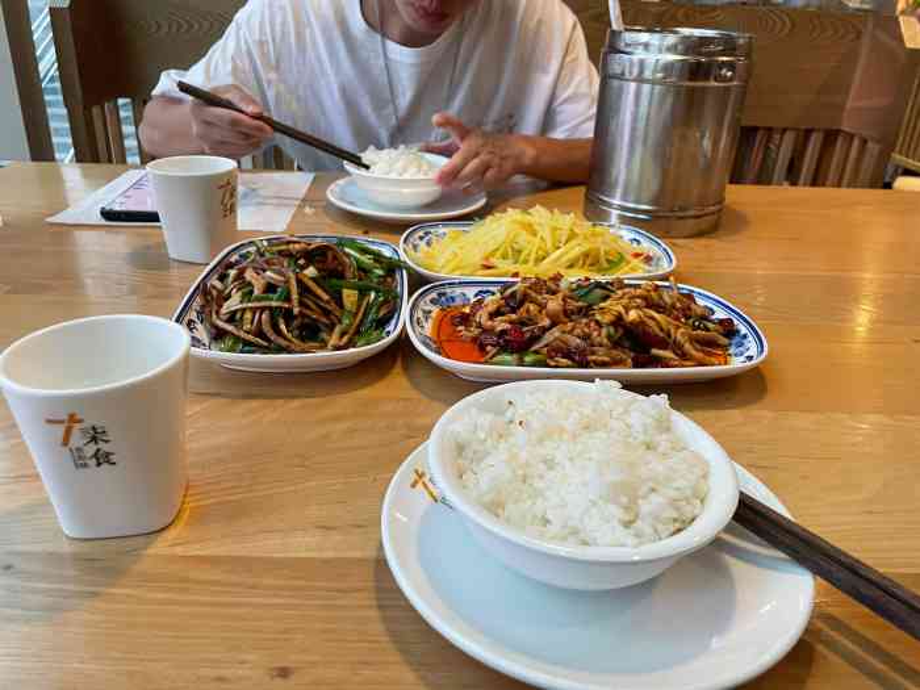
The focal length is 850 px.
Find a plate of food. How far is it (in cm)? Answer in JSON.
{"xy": [581, 330], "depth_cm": 50.6}
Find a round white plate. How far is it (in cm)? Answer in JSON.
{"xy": [598, 630], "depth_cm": 32.1}
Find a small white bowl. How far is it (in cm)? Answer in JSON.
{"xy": [581, 557], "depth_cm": 30.4}
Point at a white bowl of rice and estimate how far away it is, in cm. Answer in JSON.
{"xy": [581, 480], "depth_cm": 33.9}
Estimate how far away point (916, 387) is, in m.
0.507
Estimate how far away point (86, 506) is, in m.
0.359
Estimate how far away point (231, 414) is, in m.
0.460
